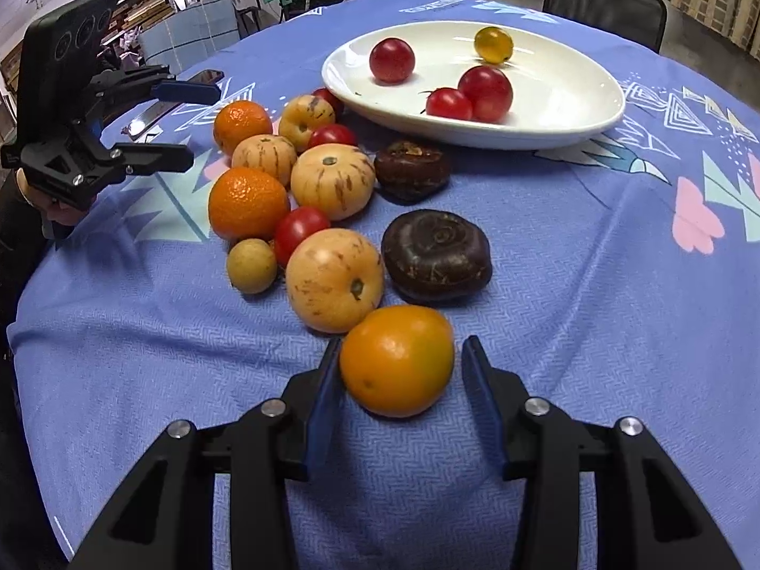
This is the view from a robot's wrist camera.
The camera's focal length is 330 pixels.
### If a flash went off at the camera, which object would its light reach last, the dark phone or the small orange-yellow fruit seen at x=397, y=361?
A. the small orange-yellow fruit
B. the dark phone
B

### Would rotating the camera to the left push the white plate seen at x=579, y=127 further from the centre of view?
A. no
B. yes
B

### Towing the small orange-yellow fruit seen at x=397, y=361 and the dark phone away from the lens together, is the small orange-yellow fruit seen at x=397, y=361 the trailing one?
A. yes
B. no
A

### Tapping the dark phone on its right edge sends it which way, toward the centre or away from the centre of the image?
A. toward the centre
B. away from the centre
B

### Suppose the image is rotated so its right edge becomes the top edge. Would the dark phone be below or above the small orange-yellow fruit seen at x=397, y=361?
A. above
B. below
B

